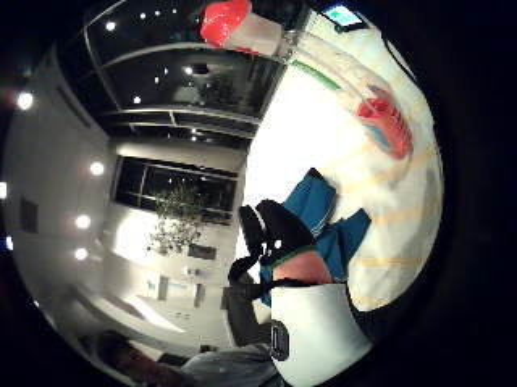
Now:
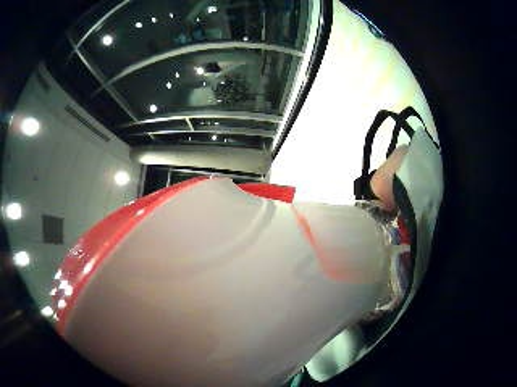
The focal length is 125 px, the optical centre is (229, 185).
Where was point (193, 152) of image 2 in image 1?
[171, 147]
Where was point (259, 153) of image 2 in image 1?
[236, 153]
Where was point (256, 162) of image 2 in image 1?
[231, 160]
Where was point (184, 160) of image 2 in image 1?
[162, 155]
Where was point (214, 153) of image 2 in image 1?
[191, 150]
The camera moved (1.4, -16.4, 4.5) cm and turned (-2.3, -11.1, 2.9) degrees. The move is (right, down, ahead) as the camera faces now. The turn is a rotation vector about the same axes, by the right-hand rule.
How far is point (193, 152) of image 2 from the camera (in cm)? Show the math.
Match in image 1: (171, 147)
Lens distortion: small
Corrected for the turn = (171, 147) rotated by (2.3, 11.1, -2.9) degrees = (196, 146)
Shift in y = 146 - 152 = -6 px, too small to triangulate
Depth by eye ≈ 272.2 cm
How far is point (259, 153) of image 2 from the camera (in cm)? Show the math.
Match in image 1: (236, 153)
Lens distortion: small
Corrected for the turn = (236, 153) rotated by (2.3, 11.1, -2.9) degrees = (259, 146)
Shift in y = 146 - 153 = -7 px, too small to triangulate
Depth by eye ≈ 275.0 cm
